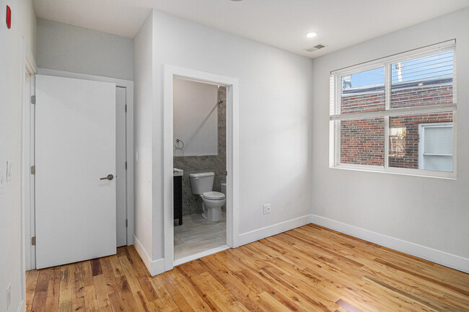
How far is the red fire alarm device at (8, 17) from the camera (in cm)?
143.0
